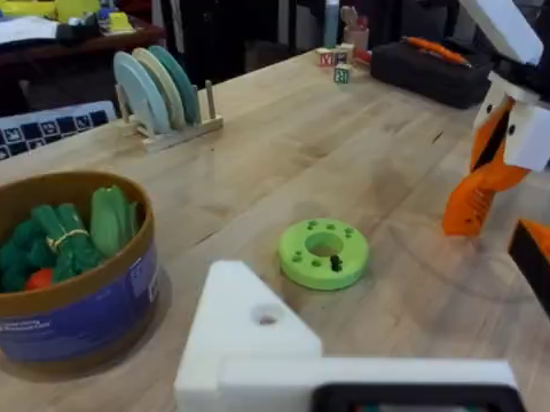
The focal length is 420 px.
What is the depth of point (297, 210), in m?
0.486
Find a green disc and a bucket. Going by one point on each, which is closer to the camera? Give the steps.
Green disc: pixel (322, 245), depth ≈ 42.7 cm
Bucket: pixel (61, 326), depth ≈ 26.2 cm
Comparison: 26.2 < 42.7
Closer to the camera: bucket
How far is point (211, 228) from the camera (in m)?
0.449
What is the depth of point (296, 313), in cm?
36.2
